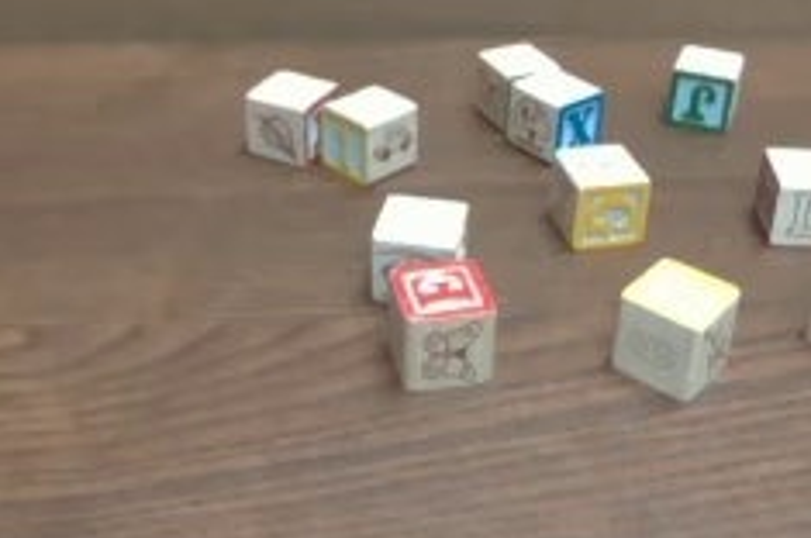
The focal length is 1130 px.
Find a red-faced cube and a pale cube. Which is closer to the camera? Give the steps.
Red-faced cube: at (446, 305), depth ≈ 36.2 cm
Pale cube: at (284, 101), depth ≈ 48.6 cm
Compare the depths: 36.2 < 48.6
Closer: red-faced cube
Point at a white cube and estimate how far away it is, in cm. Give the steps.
Position in the image: (809, 184)
Edge pixels: (807, 150), (807, 246)
Size in pixels = 246 - 150 = 96 px
True size ≈ 3.9 cm
Depth = focal length * true size / size in pixels = 1130 * 3.9 / 96 = 45.9 cm
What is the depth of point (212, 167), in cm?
49.4
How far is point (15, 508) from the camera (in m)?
0.321
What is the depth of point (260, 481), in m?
0.334
